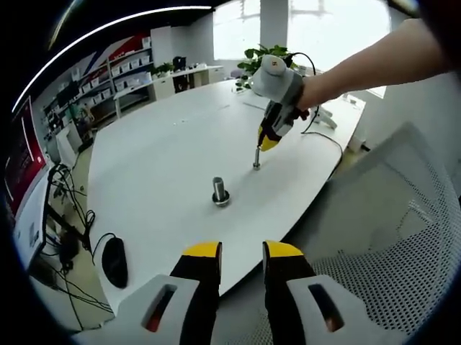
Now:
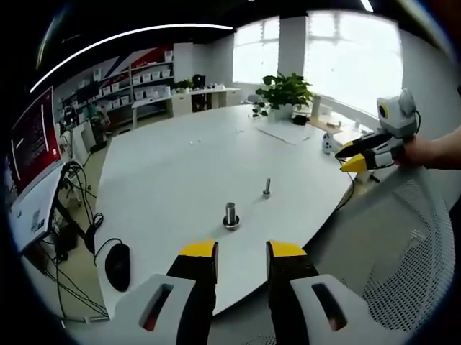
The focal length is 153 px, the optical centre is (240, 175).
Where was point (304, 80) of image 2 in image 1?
[288, 51]
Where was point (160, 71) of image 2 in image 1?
[140, 58]
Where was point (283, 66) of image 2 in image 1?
[265, 39]
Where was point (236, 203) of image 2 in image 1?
[223, 178]
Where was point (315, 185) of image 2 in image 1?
[306, 154]
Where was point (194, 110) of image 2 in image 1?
[176, 91]
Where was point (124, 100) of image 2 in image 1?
[105, 93]
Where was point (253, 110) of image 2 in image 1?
[237, 84]
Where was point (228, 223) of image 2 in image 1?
[218, 200]
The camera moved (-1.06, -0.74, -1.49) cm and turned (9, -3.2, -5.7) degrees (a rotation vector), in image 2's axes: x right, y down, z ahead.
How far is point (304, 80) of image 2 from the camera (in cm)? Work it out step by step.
In image 1: (288, 51)
Lens distortion: too large to triangulate
Depth ~ 85.6 cm
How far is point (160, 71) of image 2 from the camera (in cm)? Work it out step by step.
In image 1: (140, 58)
Lens distortion: too large to triangulate
Depth ~ 372.6 cm
